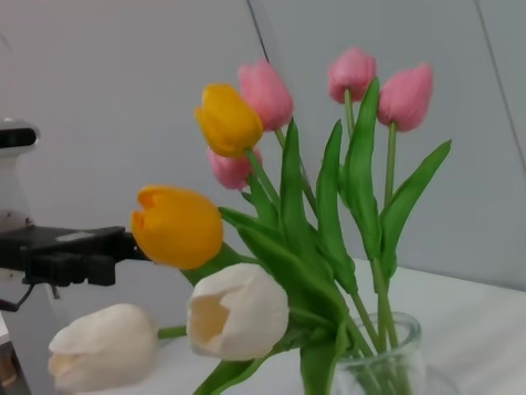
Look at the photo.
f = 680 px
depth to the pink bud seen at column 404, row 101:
41 centimetres.
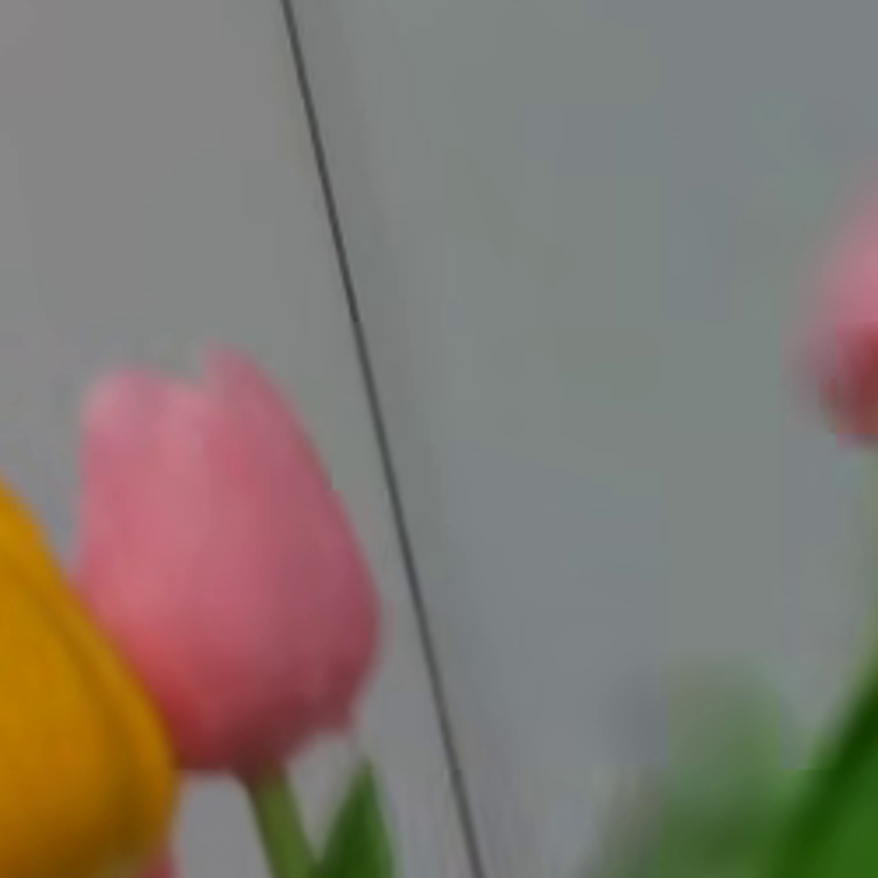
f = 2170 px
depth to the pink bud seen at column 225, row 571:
21 centimetres.
